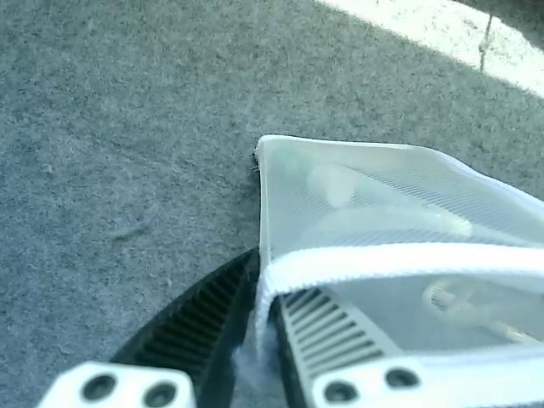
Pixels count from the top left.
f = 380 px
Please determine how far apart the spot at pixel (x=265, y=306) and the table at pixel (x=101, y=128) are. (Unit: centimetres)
23.3
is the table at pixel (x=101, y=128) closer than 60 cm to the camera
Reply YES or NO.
YES
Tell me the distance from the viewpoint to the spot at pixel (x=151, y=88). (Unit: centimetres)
29.1
